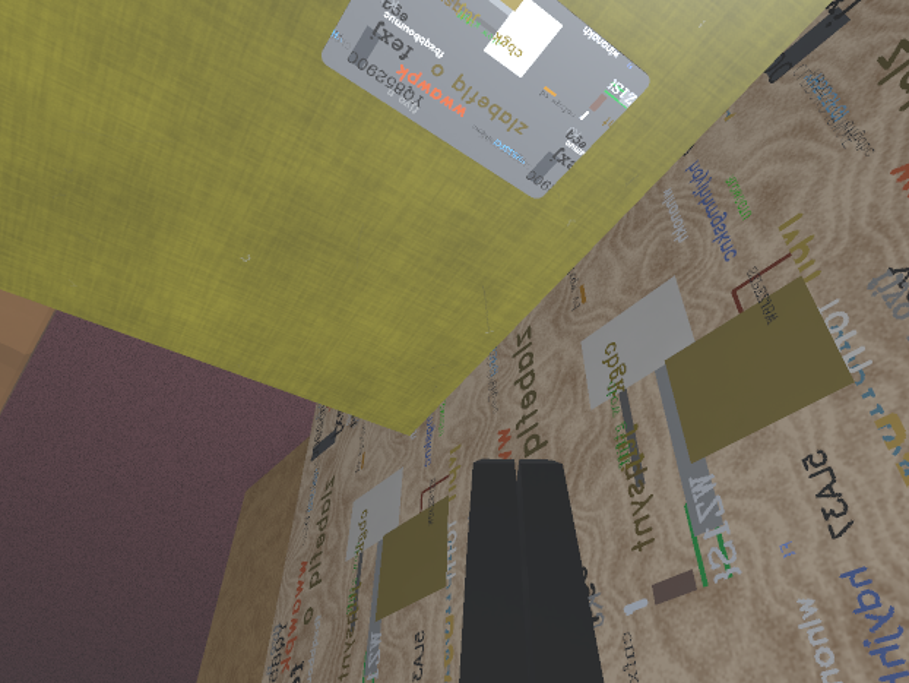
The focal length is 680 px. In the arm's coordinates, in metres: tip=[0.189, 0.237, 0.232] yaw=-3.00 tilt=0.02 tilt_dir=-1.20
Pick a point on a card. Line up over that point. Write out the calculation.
Card: at (490, 78)
Spot straight below the gripper: (495, 98)
Error right in the picture ≈ -0.001 m
Error up in the picture ≈ 0.006 m
Picture right, in the arm's axes = (cos(yaw), sin(yaw)) = (cos(-3.00), sin(-3.00)) = (-0.990, -0.141)
Picture up, in the arm's axes = (-sin(yaw), cos(yaw)) = (0.141, -0.990)
Move = error right × picture right + error up × picture up = -0.001 × (-0.990, -0.141) + 0.006 × (0.141, -0.990) = (0.002, -0.006) m
New position = tip + move = (0.189, 0.237) + (0.002, -0.006) = (0.191, 0.231) m
Distance to move = √(0.002² + (-0.006)²) = 0.006 m
Lined up already (within 0.02 m)? 0.006 < 0.02, so yes
